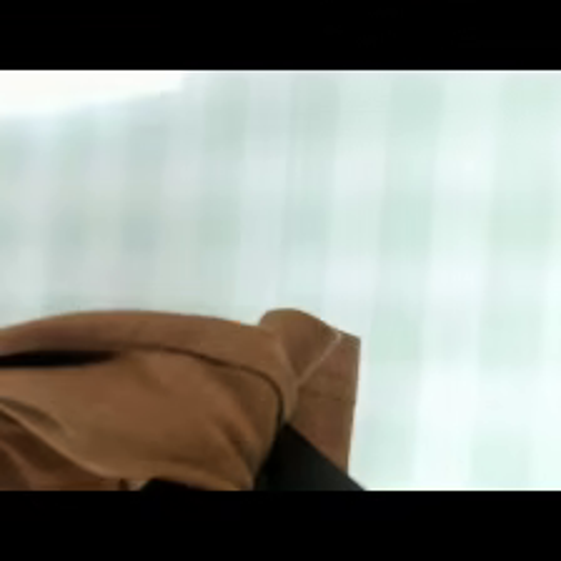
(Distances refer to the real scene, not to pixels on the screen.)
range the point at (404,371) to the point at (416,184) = 5.6 inches
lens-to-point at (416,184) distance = 16.9 inches
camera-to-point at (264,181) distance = 18.7 inches
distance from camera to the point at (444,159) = 16.6 inches
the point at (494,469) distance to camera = 15.7 inches
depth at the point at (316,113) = 18.0 inches
